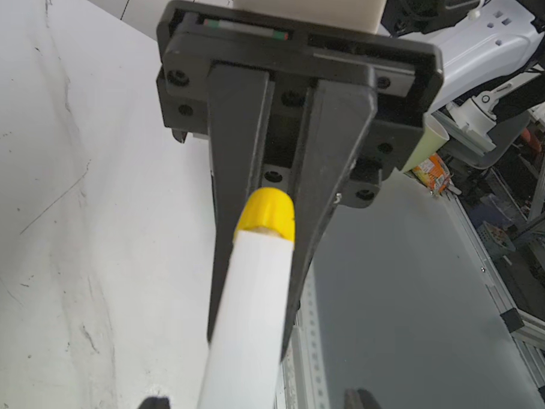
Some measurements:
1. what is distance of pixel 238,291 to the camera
8.8 cm
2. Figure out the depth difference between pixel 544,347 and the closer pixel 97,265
39.4 cm
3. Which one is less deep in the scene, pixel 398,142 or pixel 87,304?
pixel 398,142
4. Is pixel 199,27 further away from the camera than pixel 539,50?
no
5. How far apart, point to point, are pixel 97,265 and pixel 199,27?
21.4 cm
